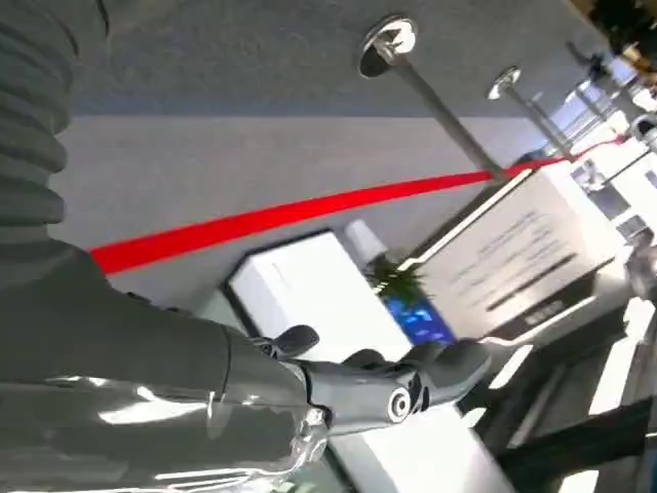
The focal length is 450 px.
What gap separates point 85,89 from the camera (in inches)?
59.37

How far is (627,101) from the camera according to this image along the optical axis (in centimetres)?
169.3

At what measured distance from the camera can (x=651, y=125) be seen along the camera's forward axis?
163.5cm

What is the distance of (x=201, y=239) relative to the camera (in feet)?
2.876

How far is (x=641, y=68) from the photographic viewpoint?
5.508 ft

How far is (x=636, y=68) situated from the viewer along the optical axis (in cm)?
171.8

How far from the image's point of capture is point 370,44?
2.143 metres
